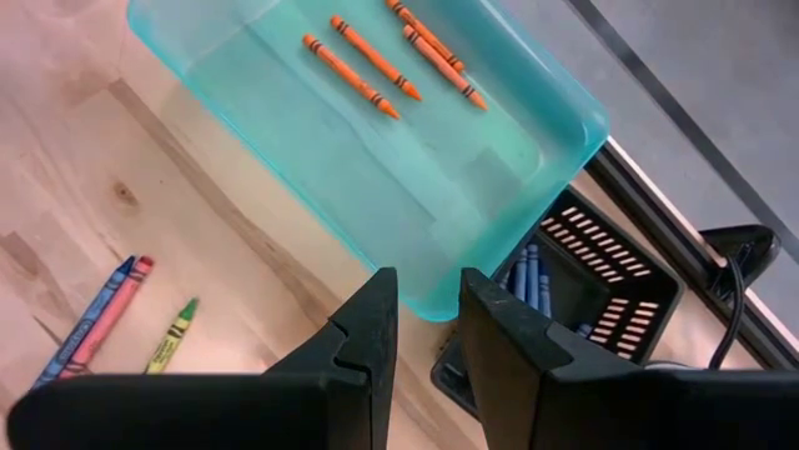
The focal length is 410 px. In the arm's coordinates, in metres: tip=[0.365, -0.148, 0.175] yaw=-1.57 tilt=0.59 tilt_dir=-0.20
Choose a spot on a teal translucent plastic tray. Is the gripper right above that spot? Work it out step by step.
Teal translucent plastic tray: at (428, 186)
Where the gripper would land: (378, 304)
Error right in the picture: about 0.037 m
Error up in the picture: about 0.087 m
Picture right, in the arm's axes = (cos(yaw), sin(yaw)) = (cos(-1.57), sin(-1.57)) = (0.001, -1.000)
Picture up, in the arm's axes = (-sin(yaw), cos(yaw)) = (1.000, 0.001)
Move = error right * picture right + error up * picture up = 0.037 * (0.001, -1.000) + 0.087 * (1.000, 0.001) = (0.087, -0.037) m
New position = tip + move = (0.365, -0.148) + (0.087, -0.037) = (0.452, -0.185) m
Length of the move = sqrt(0.087^2 + (-0.037)^2) = 0.095 m
Lined up (within 0.02 m)? 0.095 >= 0.02, so no
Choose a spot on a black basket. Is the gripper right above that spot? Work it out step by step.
Black basket: at (614, 288)
Where the gripper would land: (378, 304)
Error right in the picture: about 0.180 m
Error up in the picture: about 0.013 m
Picture right, in the arm's axes = (cos(yaw), sin(yaw)) = (cos(-1.57), sin(-1.57)) = (0.001, -1.000)
Picture up, in the arm's axes = (-sin(yaw), cos(yaw)) = (1.000, 0.001)
Move = error right * picture right + error up * picture up = 0.180 * (0.001, -1.000) + 0.013 * (1.000, 0.001) = (0.013, -0.180) m
New position = tip + move = (0.365, -0.148) + (0.013, -0.180) = (0.378, -0.328) m
Length of the move = sqrt(0.013^2 + (-0.180)^2) = 0.180 m
Lined up (within 0.02 m)? 0.180 >= 0.02, so no
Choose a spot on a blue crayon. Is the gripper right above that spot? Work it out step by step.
Blue crayon: at (106, 293)
Where the gripper would land: (378, 304)
Error right in the picture: about -0.169 m
Error up in the picture: about 0.005 m
Picture right, in the arm's axes = (cos(yaw), sin(yaw)) = (cos(-1.57), sin(-1.57)) = (0.001, -1.000)
Picture up, in the arm's axes = (-sin(yaw), cos(yaw)) = (1.000, 0.001)
Move = error right * picture right + error up * picture up = -0.169 * (0.001, -1.000) + 0.005 * (1.000, 0.001) = (0.005, 0.169) m
New position = tip + move = (0.365, -0.148) + (0.005, 0.169) = (0.370, 0.021) m
Length of the move = sqrt(0.005^2 + 0.169^2) = 0.169 m
Lined up (within 0.02 m)? 0.169 >= 0.02, so no
